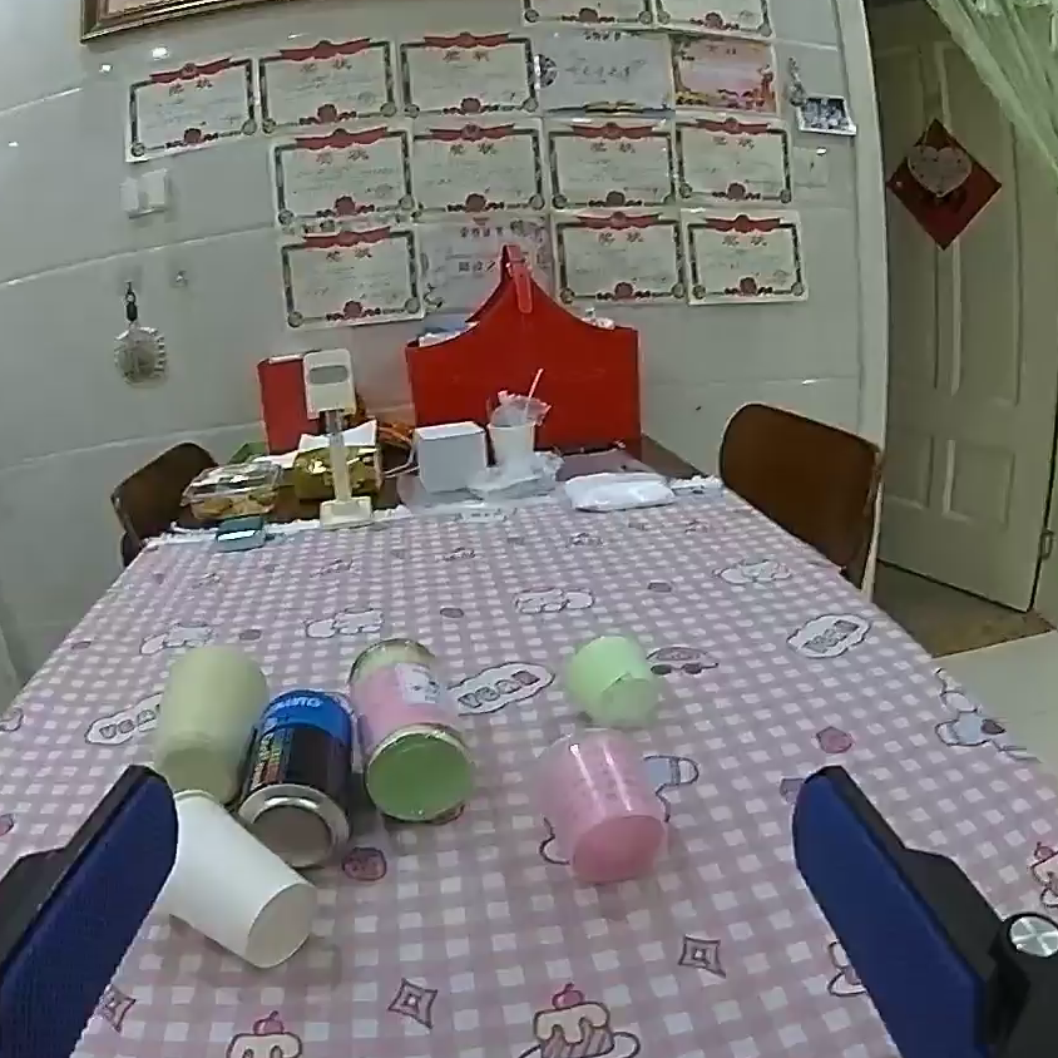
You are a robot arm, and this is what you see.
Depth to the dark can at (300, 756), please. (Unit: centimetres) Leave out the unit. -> 43.3
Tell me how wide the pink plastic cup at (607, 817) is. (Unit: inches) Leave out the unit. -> 2.3
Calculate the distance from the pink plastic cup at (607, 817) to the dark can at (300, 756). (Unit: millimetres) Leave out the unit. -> 180
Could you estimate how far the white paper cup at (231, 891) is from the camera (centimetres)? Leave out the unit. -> 34.1
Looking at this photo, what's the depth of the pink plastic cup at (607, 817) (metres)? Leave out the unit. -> 0.380
